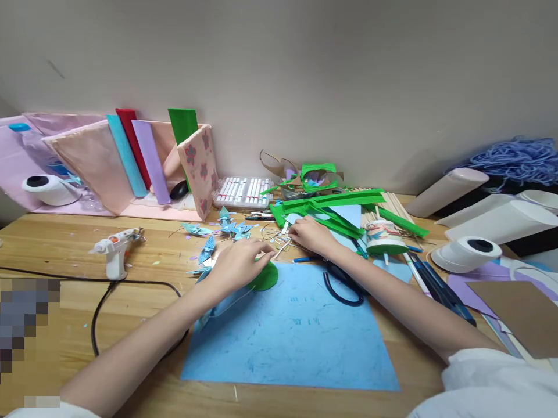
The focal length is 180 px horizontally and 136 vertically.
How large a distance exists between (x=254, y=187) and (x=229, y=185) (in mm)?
73

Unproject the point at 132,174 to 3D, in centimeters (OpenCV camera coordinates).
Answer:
(-37.3, -11.7, 42.4)

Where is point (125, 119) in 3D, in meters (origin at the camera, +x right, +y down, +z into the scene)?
(-0.325, -0.251, 0.348)

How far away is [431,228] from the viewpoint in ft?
1.816

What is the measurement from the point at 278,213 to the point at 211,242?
0.184 meters

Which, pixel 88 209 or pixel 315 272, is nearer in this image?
pixel 315 272

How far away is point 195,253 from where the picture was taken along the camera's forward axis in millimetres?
388

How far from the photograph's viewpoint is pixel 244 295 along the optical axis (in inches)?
13.17

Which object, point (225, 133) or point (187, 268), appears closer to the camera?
point (187, 268)

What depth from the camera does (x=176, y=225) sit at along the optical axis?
42.9cm

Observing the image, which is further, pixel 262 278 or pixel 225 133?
pixel 225 133

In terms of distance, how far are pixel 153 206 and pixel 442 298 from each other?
2.232ft

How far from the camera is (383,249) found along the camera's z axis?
0.404 metres

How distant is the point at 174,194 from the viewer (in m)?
0.467

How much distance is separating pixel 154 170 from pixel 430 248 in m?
0.688

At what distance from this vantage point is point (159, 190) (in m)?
0.425

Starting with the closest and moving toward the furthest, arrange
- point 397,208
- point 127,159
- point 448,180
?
point 127,159
point 448,180
point 397,208

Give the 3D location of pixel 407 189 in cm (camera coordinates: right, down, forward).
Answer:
(37.8, -7.7, 59.6)

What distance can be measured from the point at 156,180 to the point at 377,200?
552mm

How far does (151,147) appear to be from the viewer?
38.4 cm

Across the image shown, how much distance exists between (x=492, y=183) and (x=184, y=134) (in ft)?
2.085

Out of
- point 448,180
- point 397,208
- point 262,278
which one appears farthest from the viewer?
point 397,208

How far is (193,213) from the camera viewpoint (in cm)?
46.0
